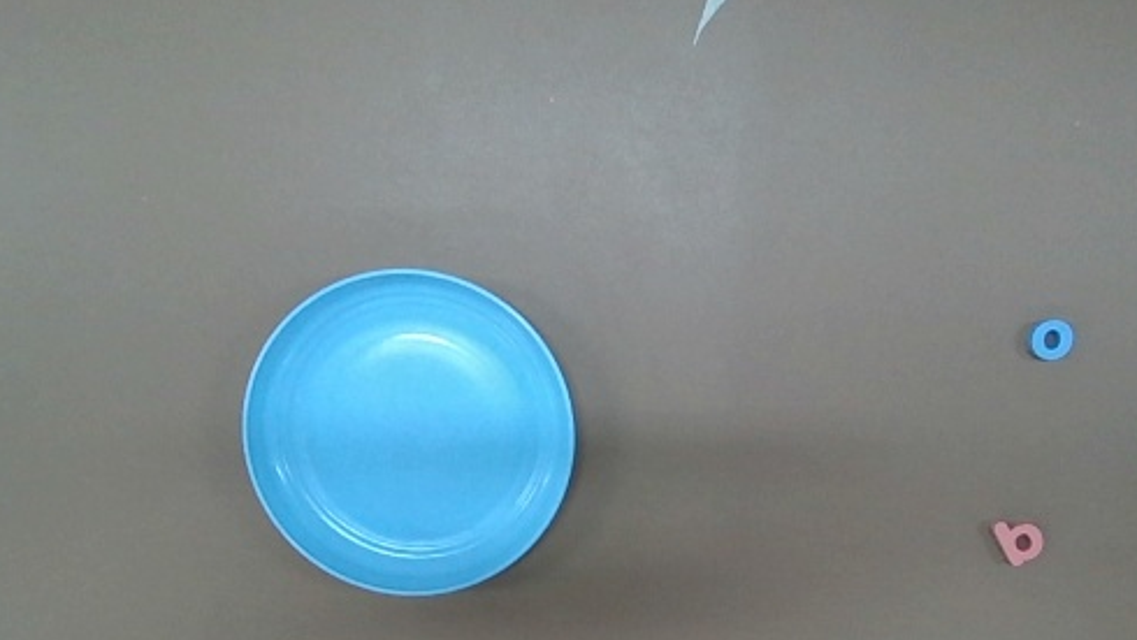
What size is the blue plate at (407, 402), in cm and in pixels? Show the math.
Real size ≈ 19.6 cm
Opposite edges: (244, 432), (574, 432)
Size in pixels = 574 − 244 = 330 px
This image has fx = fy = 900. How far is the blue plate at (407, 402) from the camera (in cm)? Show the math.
Depth = focal length × real size / size in pixels = 900 × 19.6 / 330 = 53.5 cm
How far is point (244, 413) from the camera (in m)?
0.527
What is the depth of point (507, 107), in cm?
52.1
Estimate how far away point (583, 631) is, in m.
0.582
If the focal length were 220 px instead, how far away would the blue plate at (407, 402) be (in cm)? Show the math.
Depth = focal length × real size / size in pixels = 220 × 19.6 / 330 = 13.1 cm
